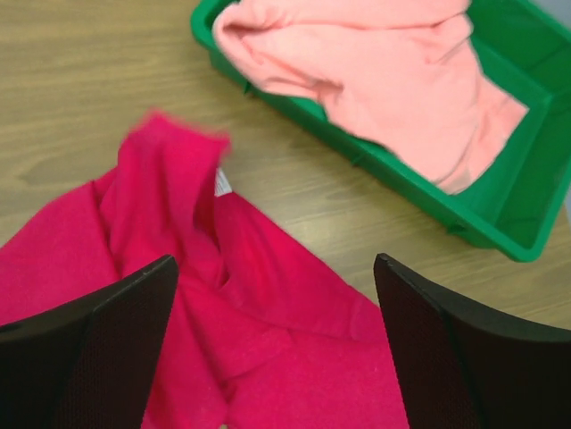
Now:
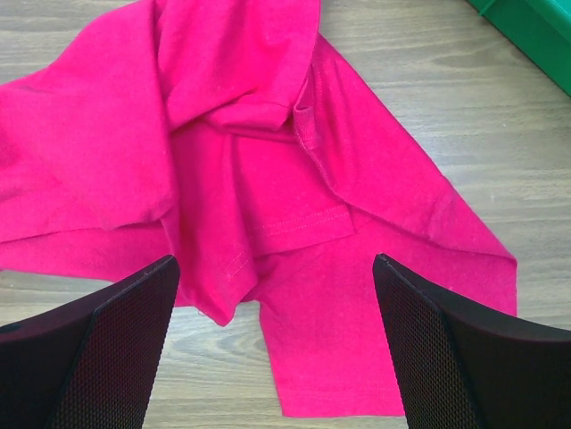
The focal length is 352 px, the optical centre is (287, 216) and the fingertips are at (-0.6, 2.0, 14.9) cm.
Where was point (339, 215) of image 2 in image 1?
[279, 334]
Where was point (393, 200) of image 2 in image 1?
[319, 315]
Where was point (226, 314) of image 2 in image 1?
out of view
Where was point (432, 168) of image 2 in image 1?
[341, 282]
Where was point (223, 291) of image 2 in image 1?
[199, 426]
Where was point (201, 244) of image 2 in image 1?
[172, 390]
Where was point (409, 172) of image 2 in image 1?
[325, 288]
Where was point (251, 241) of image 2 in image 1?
[213, 372]
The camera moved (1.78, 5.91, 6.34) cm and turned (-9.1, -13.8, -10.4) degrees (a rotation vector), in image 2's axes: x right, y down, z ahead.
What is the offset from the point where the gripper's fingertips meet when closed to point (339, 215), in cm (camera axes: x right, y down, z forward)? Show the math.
Match in image 1: (279, 334)
Lens distortion: small
Without the rotation = (279, 334) rotated by (9.1, 13.8, 10.4) degrees = (347, 280)
Disparity in y = 280 - 215 = 65 px
Pixels from centre = 280 - 216 = 64 px
Depth = (focal length · move down - pixels from centre · move ahead) / disparity = (352 · 5.91 - 64 · 6.34) / 65 = (2080.32 - 405.76) / 65 = 1674.56 / 65 = 25.8 cm
Right of the camera = (x - centre x) · depth / focal length = (339 - 287) · 25.8 / 352 = 3.8 cm
Down from the camera = (y - centre y) · depth / focal length = (215 - 216) · 25.8 / 352 = -0.1 cm
Offset = (right, down, depth) - fingertips = (3.8, -0.1, 25.8) - (-0.6, 2.0, 14.9) = (4.4, -2.1, 10.9) cm
If I closed now, would that point be between the fingertips? no
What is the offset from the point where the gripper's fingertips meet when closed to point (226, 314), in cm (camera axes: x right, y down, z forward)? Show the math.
Match in image 1: out of view, so can't triangulate
Depth by eye ≈ 24.8 cm
Right of the camera = (x - centre x) · depth / focal length = (226 - 287) · 24.8 / 352 = -4.3 cm
Down from the camera = (y - centre y) · depth / focal length = (314 - 216) · 24.8 / 352 = 6.9 cm
Offset = (right, down, depth) - fingertips = (-4.3, 6.9, 24.8) - (-0.6, 2.0, 14.9) = (-3.7, 4.9, 9.9) cm
If I closed now, would that point be between the fingertips? no
